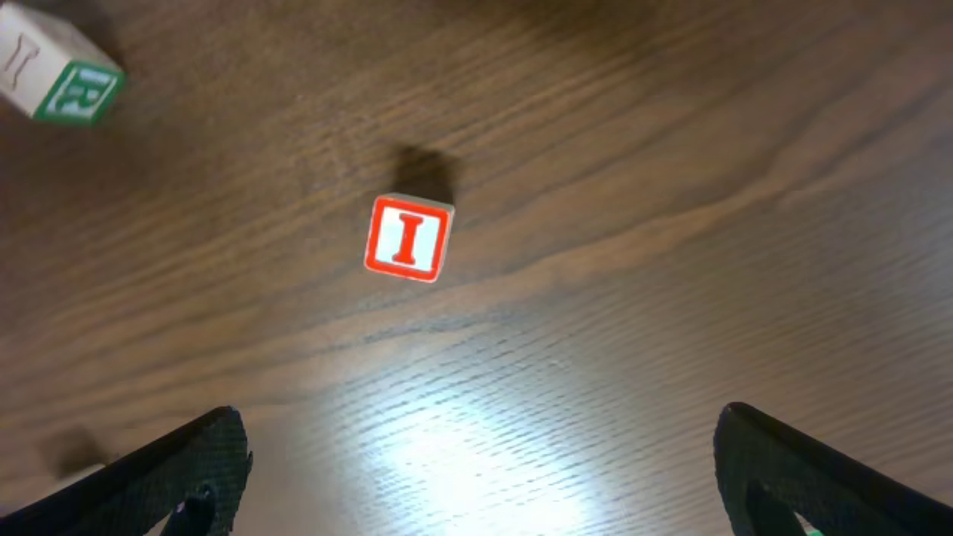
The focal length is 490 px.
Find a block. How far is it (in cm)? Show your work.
Location: (408, 237)
Edges: (400, 277), (416, 197)
Size in the image = √((416 − 400)² + (277 − 197)²) = 82 px
True size ≈ 3.3 cm
Distance = focal length × true size / size in the image = 490 × 3.3 / 82 = 19.7 cm
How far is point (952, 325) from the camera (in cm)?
22.1
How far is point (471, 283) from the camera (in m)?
0.224
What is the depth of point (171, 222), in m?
0.223
